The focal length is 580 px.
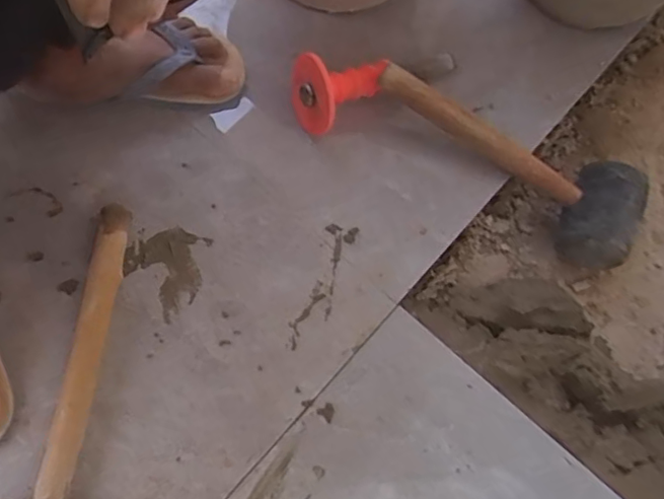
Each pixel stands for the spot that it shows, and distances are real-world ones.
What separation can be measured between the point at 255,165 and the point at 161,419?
26.6 cm

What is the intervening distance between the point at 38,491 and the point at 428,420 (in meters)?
0.34

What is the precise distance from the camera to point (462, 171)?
0.61m

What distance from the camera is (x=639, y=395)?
0.57 meters

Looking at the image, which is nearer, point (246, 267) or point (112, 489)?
point (112, 489)

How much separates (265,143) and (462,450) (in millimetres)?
353

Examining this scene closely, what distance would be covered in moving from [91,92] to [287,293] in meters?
0.27

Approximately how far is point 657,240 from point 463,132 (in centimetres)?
24.5

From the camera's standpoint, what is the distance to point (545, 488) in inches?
20.74

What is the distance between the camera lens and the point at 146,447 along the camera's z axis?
497mm

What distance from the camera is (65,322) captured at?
52.2 centimetres

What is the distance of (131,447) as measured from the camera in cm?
49.6

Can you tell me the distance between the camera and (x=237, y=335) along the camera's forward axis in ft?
1.76

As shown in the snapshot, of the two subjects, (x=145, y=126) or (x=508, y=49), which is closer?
(x=145, y=126)

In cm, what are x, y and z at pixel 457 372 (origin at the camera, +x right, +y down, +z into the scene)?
(11.2, 11.2, 54.6)

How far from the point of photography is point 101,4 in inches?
7.28

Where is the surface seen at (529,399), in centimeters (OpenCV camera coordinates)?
(17.5, 13.5, 54.7)

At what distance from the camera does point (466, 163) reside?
60.7 cm

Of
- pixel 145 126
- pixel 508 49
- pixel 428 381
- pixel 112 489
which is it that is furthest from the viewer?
pixel 508 49

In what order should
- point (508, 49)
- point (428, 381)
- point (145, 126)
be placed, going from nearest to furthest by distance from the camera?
point (428, 381) → point (145, 126) → point (508, 49)

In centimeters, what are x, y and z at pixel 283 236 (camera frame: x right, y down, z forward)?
(-5.0, -1.3, 57.1)

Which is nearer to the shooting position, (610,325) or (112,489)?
(112,489)

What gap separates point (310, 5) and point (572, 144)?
0.33 meters
